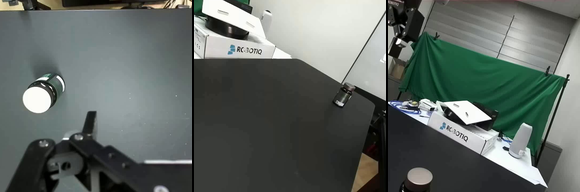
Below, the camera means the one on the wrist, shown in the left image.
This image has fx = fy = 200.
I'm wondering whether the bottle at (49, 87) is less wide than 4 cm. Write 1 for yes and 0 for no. 0
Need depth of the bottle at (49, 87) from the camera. It's 39.5 cm away.
